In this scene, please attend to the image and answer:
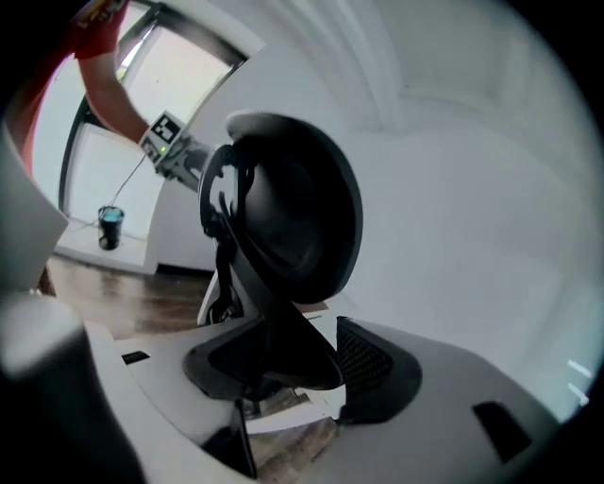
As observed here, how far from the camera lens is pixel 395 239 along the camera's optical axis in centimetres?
82.8

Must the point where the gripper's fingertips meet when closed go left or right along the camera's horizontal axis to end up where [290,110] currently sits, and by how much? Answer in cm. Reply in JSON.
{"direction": "left", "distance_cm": 8.4}

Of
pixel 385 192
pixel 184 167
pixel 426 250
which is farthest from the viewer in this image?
pixel 385 192

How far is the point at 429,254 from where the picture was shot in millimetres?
680

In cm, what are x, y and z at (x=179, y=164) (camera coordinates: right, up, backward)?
(-26.8, 16.8, -23.2)

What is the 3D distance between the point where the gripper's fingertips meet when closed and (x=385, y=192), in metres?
1.134

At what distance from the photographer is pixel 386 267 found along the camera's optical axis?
2.645ft

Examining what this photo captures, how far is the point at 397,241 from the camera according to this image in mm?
818

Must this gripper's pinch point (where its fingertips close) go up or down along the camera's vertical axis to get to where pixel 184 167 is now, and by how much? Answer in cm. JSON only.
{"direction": "up", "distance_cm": 21.7}

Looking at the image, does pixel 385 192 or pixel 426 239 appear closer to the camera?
pixel 426 239

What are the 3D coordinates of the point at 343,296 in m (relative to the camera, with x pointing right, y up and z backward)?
(0.271, -0.359, -0.879)

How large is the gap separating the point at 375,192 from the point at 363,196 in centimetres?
9.2

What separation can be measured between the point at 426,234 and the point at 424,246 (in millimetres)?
76

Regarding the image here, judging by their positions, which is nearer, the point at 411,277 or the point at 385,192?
the point at 411,277

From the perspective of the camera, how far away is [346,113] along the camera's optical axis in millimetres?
1108

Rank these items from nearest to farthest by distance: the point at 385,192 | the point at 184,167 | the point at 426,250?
the point at 184,167 → the point at 426,250 → the point at 385,192

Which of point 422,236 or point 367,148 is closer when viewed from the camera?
point 422,236

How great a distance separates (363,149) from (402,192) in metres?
0.580

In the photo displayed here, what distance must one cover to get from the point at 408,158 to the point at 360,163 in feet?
1.344

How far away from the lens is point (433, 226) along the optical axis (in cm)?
70.7

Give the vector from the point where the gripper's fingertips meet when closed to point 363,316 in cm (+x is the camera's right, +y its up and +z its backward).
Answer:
(38.1, -40.2, -66.6)

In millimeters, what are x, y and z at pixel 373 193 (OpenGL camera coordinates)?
(547, 372, -1005)

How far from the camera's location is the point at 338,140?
1.257 m

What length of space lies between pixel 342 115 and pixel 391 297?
1.593 m

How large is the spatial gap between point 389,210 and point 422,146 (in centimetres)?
67.0

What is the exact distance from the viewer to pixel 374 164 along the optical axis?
1.050 meters

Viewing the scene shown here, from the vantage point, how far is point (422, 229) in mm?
746
